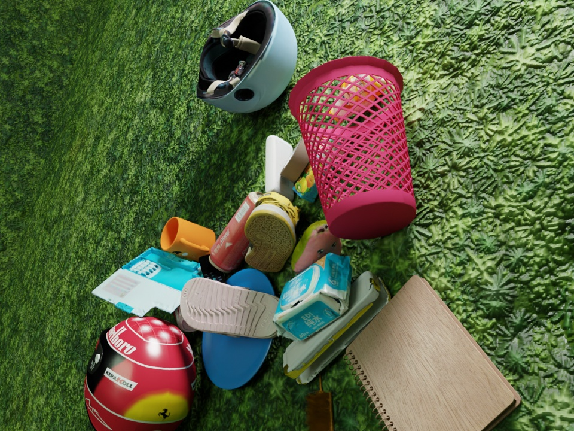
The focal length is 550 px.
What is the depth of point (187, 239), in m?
1.173
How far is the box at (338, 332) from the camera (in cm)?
83.2
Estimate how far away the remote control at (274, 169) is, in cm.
106.7
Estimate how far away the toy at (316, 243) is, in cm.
86.9
